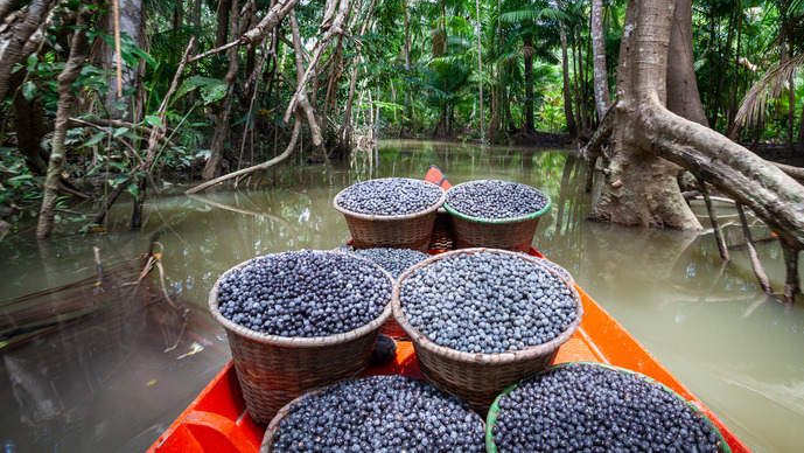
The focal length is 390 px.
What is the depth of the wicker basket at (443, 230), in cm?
303.9
